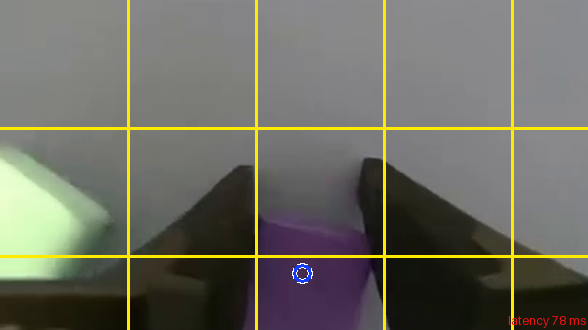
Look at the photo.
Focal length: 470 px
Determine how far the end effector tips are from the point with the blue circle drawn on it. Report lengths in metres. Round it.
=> roughly 0.02 m
